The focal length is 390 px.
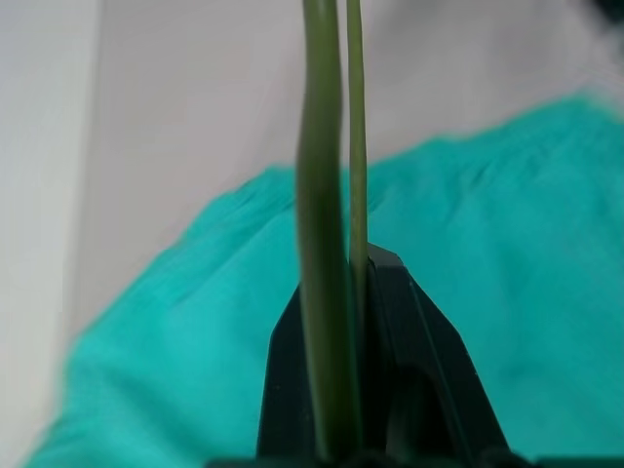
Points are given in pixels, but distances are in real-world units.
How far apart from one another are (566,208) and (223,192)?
195mm

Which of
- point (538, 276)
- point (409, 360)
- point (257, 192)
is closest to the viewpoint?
point (409, 360)

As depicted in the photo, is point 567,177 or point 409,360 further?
point 567,177

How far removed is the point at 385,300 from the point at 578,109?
0.215 m

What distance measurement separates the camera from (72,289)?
0.243 metres

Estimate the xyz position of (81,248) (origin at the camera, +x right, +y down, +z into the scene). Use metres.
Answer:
(-0.153, 0.010, 0.257)

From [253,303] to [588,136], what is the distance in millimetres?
200

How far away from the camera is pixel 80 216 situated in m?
0.269

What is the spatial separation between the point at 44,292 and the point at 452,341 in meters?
0.268

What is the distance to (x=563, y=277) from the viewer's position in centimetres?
17.2

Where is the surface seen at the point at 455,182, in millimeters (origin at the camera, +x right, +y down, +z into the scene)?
(77, -26, 202)

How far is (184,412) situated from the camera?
0.187m

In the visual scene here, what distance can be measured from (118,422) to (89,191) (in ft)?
0.545

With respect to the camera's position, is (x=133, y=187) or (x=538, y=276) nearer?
(x=538, y=276)

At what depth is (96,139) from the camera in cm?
30.1

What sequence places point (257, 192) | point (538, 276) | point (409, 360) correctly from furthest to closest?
point (257, 192) > point (538, 276) > point (409, 360)

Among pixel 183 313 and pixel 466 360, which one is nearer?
pixel 466 360

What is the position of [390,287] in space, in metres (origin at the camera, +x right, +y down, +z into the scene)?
(0.015, 0.010, 0.072)

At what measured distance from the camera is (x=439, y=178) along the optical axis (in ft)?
0.673

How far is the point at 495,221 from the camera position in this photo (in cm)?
18.7

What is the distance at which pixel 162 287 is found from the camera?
8.55 inches

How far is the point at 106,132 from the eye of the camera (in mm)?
302

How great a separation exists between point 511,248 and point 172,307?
17.5 cm
